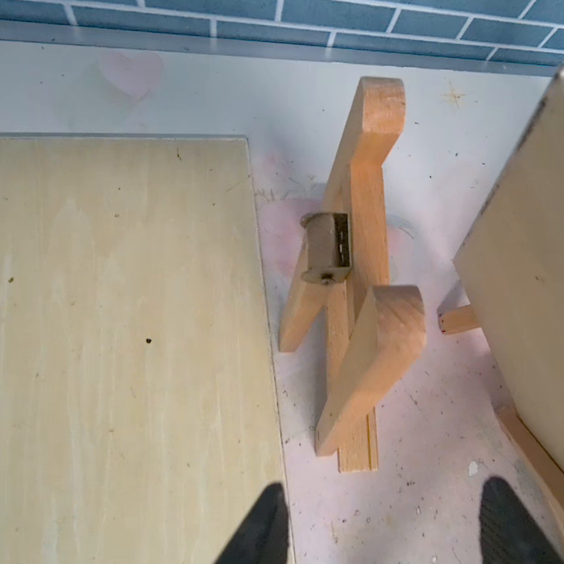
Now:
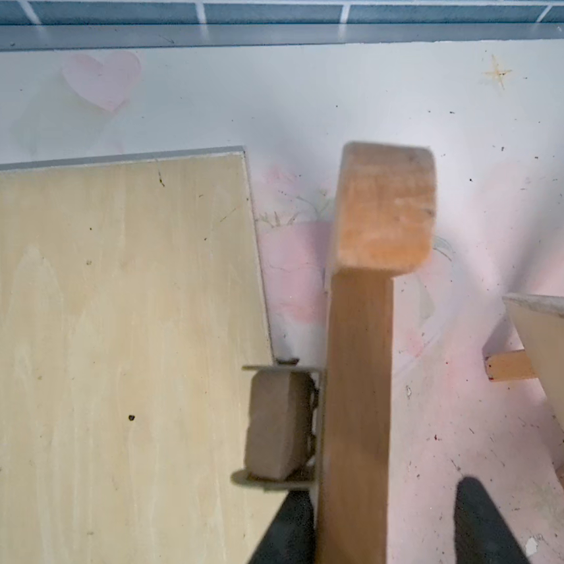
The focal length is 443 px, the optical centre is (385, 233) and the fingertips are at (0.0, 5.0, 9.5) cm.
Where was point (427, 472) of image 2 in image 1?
[390, 403]
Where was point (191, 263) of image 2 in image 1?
[201, 222]
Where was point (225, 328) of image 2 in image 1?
[228, 276]
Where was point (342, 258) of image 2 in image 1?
[364, 128]
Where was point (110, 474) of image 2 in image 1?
[129, 385]
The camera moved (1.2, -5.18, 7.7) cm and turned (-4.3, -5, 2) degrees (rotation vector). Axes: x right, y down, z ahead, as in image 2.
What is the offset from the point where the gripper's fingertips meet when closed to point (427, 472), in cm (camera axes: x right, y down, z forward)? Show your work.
Match in image 1: (390, 403)
Lens distortion: small
With the camera's turn undone = (390, 403) rotated by (4.3, 5, -2) degrees = (433, 366)
Disparity in y = 366 - 472 = -106 px
Pixels from centre = 366 - 233 = 133 px
Depth = (focal length · move down - pixels from centre · move ahead) / disparity = (443 · (-5.18) - 133 · 7.7) / (-106) = (-2294.74 - 1024.1) / (-106) = -3318.84 / (-106) = 31.3 cm
Right of the camera ≈ 3.0 cm
Down from the camera ≈ 15.8 cm
Offset = (right, down, depth) - fingertips = (3.0, 15.8, 31.3) - (0.0, 5.0, 9.5) = (3.0, 10.8, 21.8) cm
Between the fingers? no
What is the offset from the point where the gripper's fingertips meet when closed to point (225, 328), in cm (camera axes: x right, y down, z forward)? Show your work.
Match in image 1: (228, 276)
Lens distortion: small
With the camera's turn undone = (228, 276) rotated by (4.3, 5, -2) degrees = (272, 247)
Disparity in y = 247 - 328 = -81 px
Pixels from centre = 247 - 233 = 14 px
Depth = (focal length · move down - pixels from centre · move ahead) / disparity = (443 · (-5.18) - 14 · 7.7) / (-81) = (-2294.74 - 107.8) / (-81) = -2402.54 / (-81) = 29.7 cm
Right of the camera ≈ -10.7 cm
Down from the camera ≈ 5.9 cm
Offset = (right, down, depth) - fingertips = (-10.7, 5.9, 29.7) - (0.0, 5.0, 9.5) = (-10.7, 0.9, 20.2) cm
Between the fingers? no
